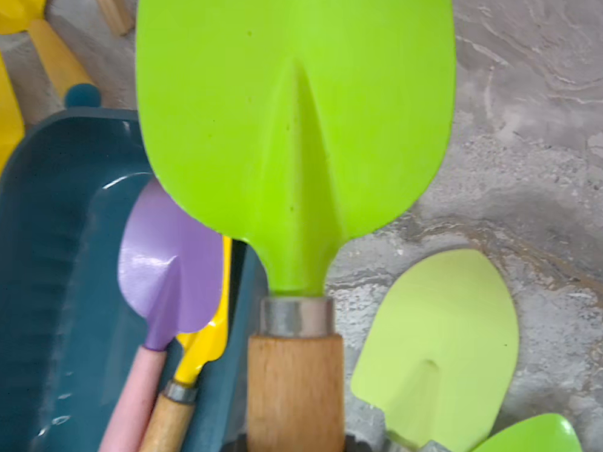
> Estimate depth: the storage box at x=4, y=314.
A) 13.2 centimeters
B) 24.6 centimeters
B) 24.6 centimeters
> Is the green shovel at x=295, y=80 nearer than 4 centimeters to the camera or not?
A) Yes
B) No
B) No
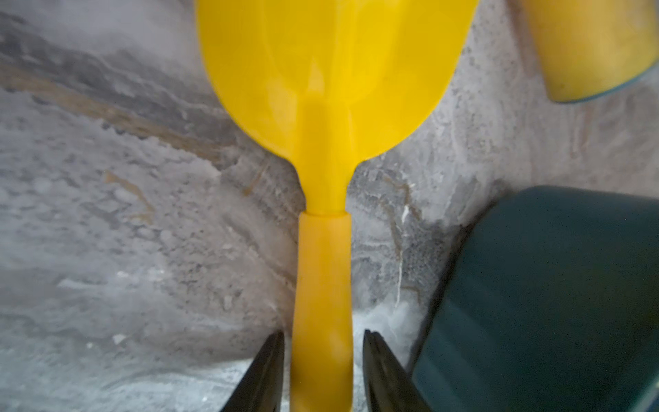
> Estimate depth: the spot at pixel x=101, y=346.
A) 7.2 centimeters
B) 11.4 centimeters
A) 7.2 centimeters
> Is the spot at pixel x=256, y=393 nearer than 4 centimeters to the camera or not?
A) Yes
B) No
B) No
